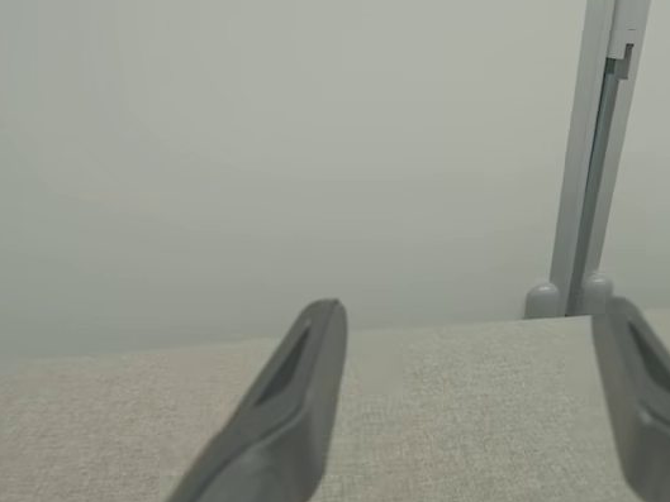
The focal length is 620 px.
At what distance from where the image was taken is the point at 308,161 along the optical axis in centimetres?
60.6

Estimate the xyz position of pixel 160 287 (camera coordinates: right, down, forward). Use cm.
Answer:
(-16.3, 3.6, 64.9)

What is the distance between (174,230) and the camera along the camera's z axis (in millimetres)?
627

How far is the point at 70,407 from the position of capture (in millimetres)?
322

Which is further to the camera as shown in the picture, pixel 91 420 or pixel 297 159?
pixel 297 159

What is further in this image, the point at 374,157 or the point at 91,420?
the point at 374,157

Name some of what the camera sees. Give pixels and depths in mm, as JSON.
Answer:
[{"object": "grey vertical post", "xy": [611, 55], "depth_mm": 583}]

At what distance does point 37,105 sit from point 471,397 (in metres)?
0.46

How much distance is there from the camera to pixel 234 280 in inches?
25.62

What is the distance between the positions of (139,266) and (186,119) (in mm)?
151

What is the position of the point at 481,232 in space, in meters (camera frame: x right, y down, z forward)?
(0.156, -0.021, 0.645)

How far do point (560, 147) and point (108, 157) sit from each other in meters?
0.42

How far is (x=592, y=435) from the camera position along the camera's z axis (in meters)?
0.26

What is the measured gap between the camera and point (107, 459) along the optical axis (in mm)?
282

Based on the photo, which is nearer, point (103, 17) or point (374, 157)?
point (103, 17)

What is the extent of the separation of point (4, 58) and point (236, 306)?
11.18 inches

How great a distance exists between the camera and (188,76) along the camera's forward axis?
0.57 meters

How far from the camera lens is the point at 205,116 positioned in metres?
0.59
